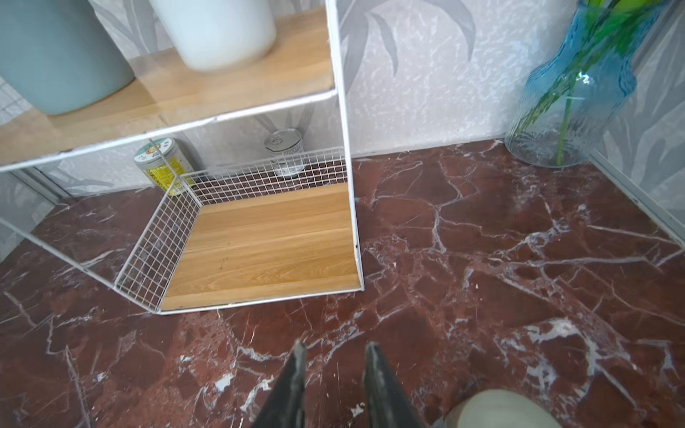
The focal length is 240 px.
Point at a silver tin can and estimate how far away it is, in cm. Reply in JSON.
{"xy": [284, 141], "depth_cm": 47.1}
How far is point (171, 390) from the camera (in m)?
0.29
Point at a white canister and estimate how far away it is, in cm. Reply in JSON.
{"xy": [222, 33], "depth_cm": 16.1}
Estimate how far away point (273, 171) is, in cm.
51.6
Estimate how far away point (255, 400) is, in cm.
26.7
